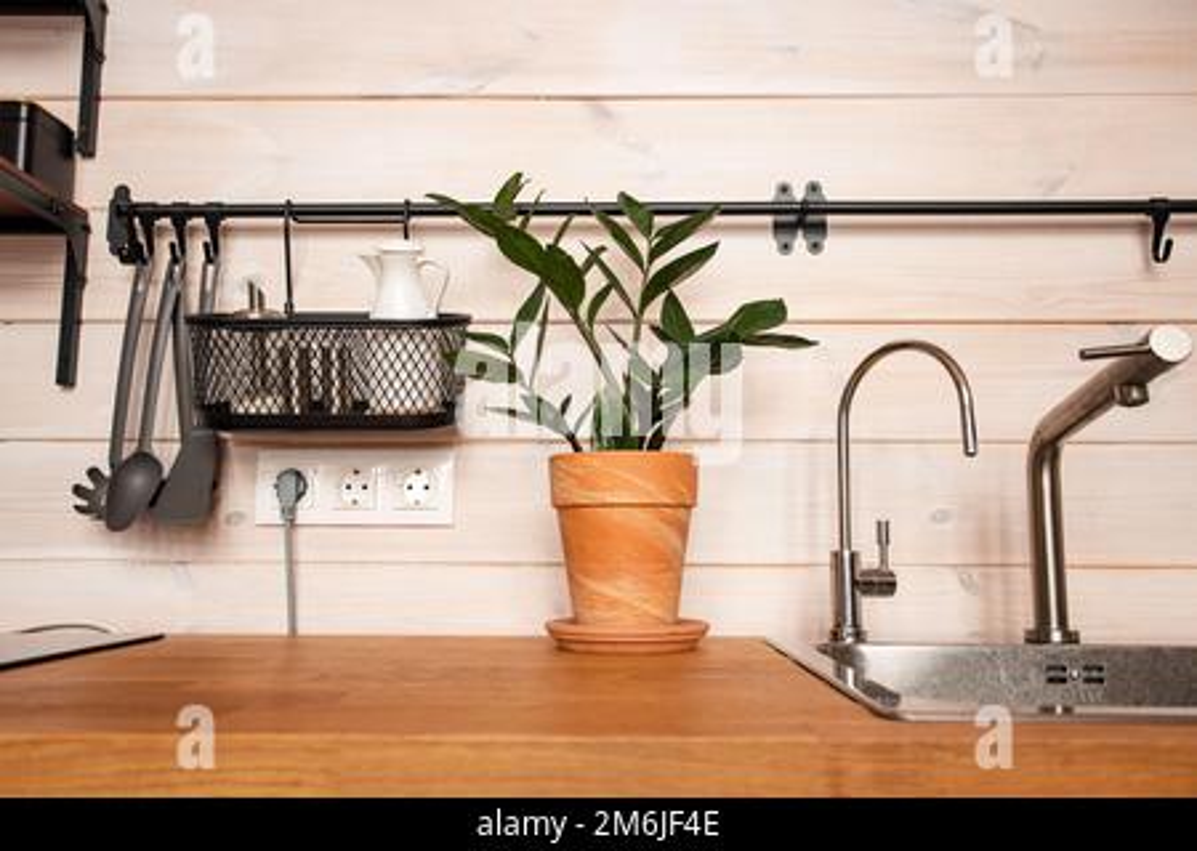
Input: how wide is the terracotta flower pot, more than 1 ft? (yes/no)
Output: no
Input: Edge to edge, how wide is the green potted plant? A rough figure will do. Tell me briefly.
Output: About 1 ft, judging by the image.
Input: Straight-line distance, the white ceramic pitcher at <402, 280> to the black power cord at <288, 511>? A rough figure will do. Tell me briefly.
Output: Best guess: 1 ft.
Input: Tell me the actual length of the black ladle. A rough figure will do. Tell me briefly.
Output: Somewhere around 1 ft.
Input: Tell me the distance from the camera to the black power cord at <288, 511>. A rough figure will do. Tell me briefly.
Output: Close to 6 ft.
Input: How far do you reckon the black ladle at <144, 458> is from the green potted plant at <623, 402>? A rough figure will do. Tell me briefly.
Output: roughly 2 ft
